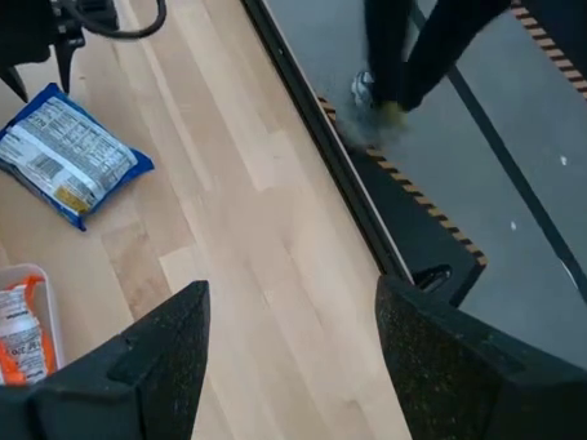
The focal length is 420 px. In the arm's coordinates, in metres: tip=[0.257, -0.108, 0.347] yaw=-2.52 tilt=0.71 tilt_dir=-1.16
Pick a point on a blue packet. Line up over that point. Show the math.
Blue packet: at (53, 147)
Spot straight below the gripper: (201, 355)
Gap right in the image ≈ -0.169 m
Gap up in the image ≈ 0.204 m
Image right, in the arm's axes = (cos(yaw), sin(yaw)) = (cos(-2.52), sin(-2.52)) = (-0.813, -0.582)
Image up, in the arm's axes = (-sin(yaw), cos(yaw)) = (0.582, -0.813)
Move = gap right · image right + gap up · image up = -0.169 · (-0.813, -0.582) + 0.204 · (0.582, -0.813) = (0.256, -0.067) m
Goal = tip + move = (0.257, -0.108) + (0.256, -0.067) = (0.513, -0.175) m
Length of the move = √(0.256² + (-0.067)²) = 0.265 m
Lined up already (within 0.02 m)? 0.265 ≥ 0.02, so no
